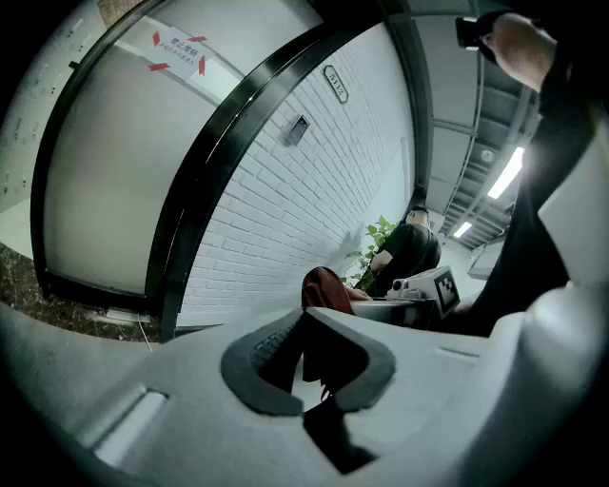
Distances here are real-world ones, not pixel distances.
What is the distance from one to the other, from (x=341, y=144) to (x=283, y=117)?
47.9 centimetres

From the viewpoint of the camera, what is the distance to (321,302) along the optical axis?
17.4 cm

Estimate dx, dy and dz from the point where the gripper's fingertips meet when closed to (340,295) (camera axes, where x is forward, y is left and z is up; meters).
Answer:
(0.064, -0.036, -0.014)

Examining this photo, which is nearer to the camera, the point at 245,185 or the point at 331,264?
the point at 245,185

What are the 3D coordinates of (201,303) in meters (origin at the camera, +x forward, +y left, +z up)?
(0.675, 0.593, -0.351)

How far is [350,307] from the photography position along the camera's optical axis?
16.5 centimetres

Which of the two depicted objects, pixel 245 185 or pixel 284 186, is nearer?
pixel 245 185

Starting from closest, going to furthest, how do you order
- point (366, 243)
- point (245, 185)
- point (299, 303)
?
point (245, 185) < point (299, 303) < point (366, 243)

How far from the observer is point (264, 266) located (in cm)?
89.2

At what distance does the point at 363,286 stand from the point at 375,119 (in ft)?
5.456

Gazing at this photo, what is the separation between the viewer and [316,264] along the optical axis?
51.97 inches

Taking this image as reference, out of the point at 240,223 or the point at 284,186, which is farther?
the point at 284,186

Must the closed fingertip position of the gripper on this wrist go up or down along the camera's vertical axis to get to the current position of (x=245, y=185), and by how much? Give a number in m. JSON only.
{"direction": "up", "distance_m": 0.313}

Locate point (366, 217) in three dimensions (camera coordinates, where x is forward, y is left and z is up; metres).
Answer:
(1.649, -0.741, 0.305)

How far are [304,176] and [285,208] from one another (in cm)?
21.8

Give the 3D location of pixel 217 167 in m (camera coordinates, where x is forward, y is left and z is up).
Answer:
(0.454, 0.330, 0.280)

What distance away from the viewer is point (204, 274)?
0.630 meters

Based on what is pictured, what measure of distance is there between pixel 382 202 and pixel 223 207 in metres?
1.923

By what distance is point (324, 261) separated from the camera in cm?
139.8

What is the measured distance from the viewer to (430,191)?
258.6cm

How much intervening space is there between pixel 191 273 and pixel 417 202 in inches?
183.90

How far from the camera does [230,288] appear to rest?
0.782 metres

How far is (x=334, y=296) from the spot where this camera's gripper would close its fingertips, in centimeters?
7.2

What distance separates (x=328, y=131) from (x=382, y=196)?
1310 millimetres

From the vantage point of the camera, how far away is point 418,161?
94.83 inches

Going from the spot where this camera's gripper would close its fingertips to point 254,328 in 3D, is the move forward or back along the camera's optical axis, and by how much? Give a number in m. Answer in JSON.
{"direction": "back", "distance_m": 0.037}

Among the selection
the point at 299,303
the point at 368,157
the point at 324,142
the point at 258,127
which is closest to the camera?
the point at 258,127
